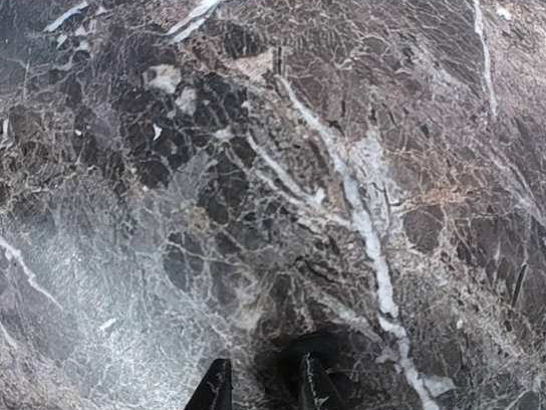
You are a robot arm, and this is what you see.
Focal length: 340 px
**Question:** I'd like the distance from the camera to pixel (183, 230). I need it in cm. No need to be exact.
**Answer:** 11 cm

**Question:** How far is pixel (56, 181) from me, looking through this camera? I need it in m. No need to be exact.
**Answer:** 0.12 m

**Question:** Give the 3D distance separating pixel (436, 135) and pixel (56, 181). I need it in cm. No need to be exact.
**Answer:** 15 cm

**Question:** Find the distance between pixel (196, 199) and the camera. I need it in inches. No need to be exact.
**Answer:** 5 in

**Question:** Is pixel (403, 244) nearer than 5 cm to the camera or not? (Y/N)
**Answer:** N

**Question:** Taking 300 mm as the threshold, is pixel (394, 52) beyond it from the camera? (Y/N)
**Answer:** N

